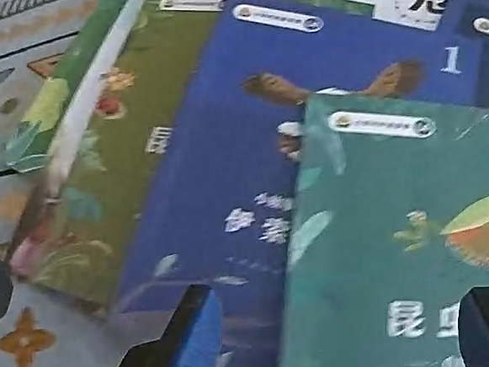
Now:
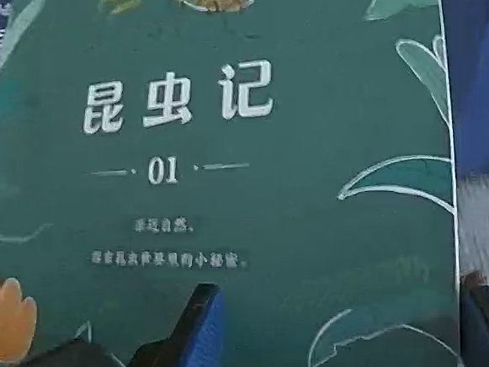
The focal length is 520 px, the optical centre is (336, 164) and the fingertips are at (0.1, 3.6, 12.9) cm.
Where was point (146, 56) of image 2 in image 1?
[436, 289]
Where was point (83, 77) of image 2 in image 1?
[384, 293]
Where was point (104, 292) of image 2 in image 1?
out of view
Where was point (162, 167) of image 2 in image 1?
[454, 363]
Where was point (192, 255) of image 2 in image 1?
out of view
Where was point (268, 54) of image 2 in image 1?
out of view
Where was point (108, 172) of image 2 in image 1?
[411, 364]
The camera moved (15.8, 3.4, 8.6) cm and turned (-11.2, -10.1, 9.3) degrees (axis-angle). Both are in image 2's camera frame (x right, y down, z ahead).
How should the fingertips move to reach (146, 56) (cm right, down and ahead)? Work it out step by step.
Match in image 1: (436, 289)
Lens distortion: noticeable, but triangulation still works here
Corrected for the turn = (436, 289) rotated by (11.2, 10.1, -9.3) degrees = (543, 163)
Parallax in x = 543 − 146 = 397 px
Pixels from centre = 543 − 336 = 207 px
Depth = (focal length × move right − pixels from centre × move ahead) ÷ parallax = (520 × 15.8 − 207 × 8.6) ÷ 397 = (8216 − 1780.2) ÷ 397 = 6435.8 ÷ 397 = 16.2 cm
Right of the camera ≈ -6.3 cm
Down from the camera ≈ -3.6 cm
From the fingertips = (right, down, depth) − fingertips = (-6.3, -3.6, 16.2) − (0.1, 3.6, 12.9) = (-6.4, -7.2, 3.3) cm
Between the fingers? no
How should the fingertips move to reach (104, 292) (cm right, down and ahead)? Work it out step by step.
Match in image 1: out of view, so can't triangulate
Depth ≈ 13.9 cm
Right of the camera ≈ -6.8 cm
Down from the camera ≈ 3.8 cm
From the fingertips = (right, down, depth) − fingertips = (-6.8, 3.8, 13.9) − (0.1, 3.6, 12.9) = (-6.9, 0.2, 1.0) cm
Between the fingers? no
